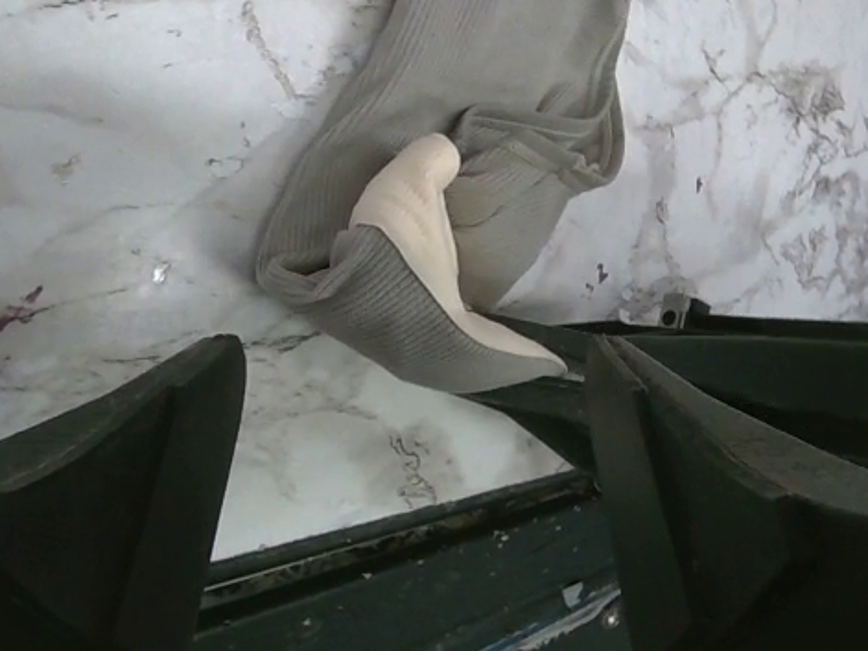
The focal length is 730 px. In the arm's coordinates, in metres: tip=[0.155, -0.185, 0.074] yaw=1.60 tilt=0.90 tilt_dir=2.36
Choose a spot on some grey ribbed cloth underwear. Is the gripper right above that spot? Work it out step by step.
Grey ribbed cloth underwear: pixel (487, 126)
Spot straight below the gripper: (311, 305)
Gap right in the image ≈ 0.066 m
Gap up in the image ≈ 0.037 m
Image right, in the arm's axes = (cos(yaw), sin(yaw)) = (cos(1.60), sin(1.60)) = (-0.029, 1.000)
Image up, in the arm's axes = (-sin(yaw), cos(yaw)) = (-1.000, -0.029)
Move = gap right * image right + gap up * image up = 0.066 * (-0.029, 1.000) + 0.037 * (-1.000, -0.029) = (-0.039, 0.065) m
New position = tip + move = (0.155, -0.185) + (-0.039, 0.065) = (0.116, -0.120) m
Distance to move = sqrt((-0.039)^2 + 0.065^2) = 0.076 m
Lined up (within 0.02 m)? 0.076 >= 0.02, so no
